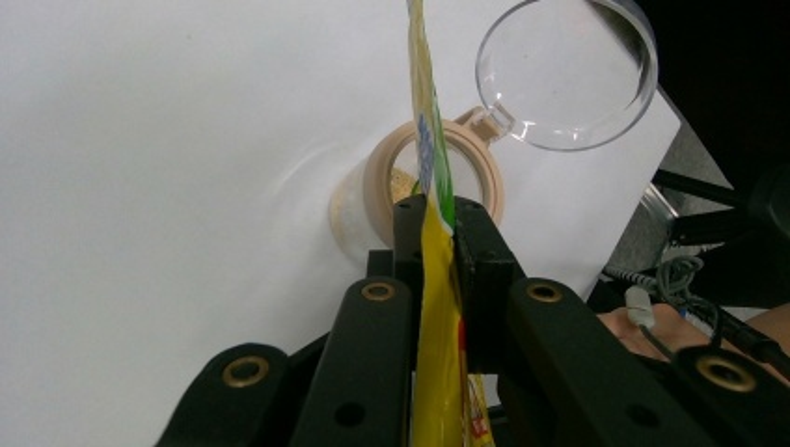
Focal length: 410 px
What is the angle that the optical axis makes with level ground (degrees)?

66°

